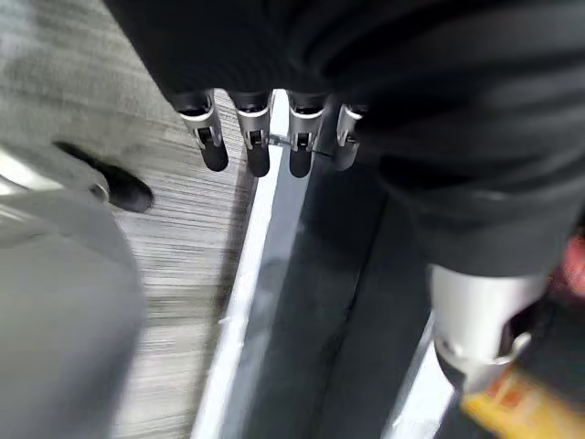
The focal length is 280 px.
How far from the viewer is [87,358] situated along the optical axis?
6.94 inches

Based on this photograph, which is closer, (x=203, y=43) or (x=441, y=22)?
(x=441, y=22)

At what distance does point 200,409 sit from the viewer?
804 mm

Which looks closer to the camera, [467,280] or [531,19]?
[531,19]

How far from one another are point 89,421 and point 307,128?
21.2 centimetres

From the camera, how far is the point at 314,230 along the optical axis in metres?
0.614

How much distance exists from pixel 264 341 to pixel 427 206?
64.3 centimetres

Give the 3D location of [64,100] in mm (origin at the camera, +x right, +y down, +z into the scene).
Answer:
(-399, -230, 487)

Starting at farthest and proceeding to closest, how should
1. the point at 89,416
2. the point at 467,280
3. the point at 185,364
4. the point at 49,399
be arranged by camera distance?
1. the point at 185,364
2. the point at 89,416
3. the point at 49,399
4. the point at 467,280

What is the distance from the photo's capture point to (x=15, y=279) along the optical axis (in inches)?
6.70

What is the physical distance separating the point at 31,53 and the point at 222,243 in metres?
0.461

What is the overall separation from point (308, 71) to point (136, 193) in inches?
22.83

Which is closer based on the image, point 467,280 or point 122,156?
point 467,280

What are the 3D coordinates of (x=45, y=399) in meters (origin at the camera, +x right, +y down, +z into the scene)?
(-0.131, 0.084, 0.146)

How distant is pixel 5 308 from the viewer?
154 mm

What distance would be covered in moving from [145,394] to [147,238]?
41.1 cm

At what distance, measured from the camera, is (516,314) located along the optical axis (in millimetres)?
62

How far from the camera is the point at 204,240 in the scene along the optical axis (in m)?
0.667

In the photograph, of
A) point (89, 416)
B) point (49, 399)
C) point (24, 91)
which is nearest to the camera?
point (49, 399)

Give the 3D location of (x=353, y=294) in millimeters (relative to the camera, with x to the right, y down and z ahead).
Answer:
(137, 151, 728)

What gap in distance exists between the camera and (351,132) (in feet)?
0.468

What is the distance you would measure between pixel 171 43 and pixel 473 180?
0.076 m

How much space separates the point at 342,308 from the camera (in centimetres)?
72.7
